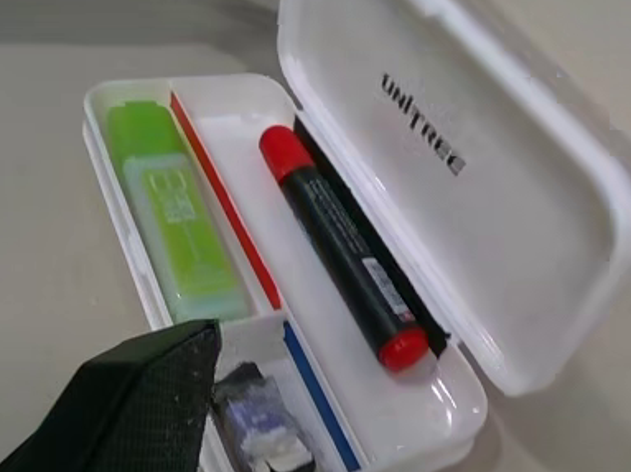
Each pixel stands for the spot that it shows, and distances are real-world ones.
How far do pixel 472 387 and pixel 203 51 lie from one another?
0.22 metres

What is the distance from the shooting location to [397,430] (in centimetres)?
20.1

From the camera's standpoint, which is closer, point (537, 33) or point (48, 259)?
point (48, 259)

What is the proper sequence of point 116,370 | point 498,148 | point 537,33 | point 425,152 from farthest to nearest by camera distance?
1. point 537,33
2. point 425,152
3. point 498,148
4. point 116,370

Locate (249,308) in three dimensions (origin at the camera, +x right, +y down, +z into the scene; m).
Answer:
(-0.022, 0.025, 0.224)

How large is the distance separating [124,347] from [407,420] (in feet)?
0.45

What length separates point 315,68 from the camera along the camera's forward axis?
11.36 inches

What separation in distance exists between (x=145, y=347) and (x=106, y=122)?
20.1 cm

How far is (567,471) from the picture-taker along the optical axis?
202mm

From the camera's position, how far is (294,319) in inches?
8.48

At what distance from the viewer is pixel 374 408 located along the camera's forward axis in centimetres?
20.6

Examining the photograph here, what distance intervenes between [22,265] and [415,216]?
0.14 metres

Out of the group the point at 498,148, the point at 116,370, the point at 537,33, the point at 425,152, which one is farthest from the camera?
the point at 537,33

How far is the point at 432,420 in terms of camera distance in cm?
20.6

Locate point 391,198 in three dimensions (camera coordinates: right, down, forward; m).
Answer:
(0.030, -0.015, 0.254)

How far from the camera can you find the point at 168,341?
88 mm

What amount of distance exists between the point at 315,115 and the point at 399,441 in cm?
14.6

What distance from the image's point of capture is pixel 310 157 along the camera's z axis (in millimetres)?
269

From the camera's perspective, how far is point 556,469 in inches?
7.93

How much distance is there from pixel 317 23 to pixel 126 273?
12.8 cm

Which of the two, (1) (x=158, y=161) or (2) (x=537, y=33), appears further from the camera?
(2) (x=537, y=33)

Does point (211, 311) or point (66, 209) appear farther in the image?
point (66, 209)

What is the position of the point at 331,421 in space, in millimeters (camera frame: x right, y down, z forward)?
(5, 57, 196)
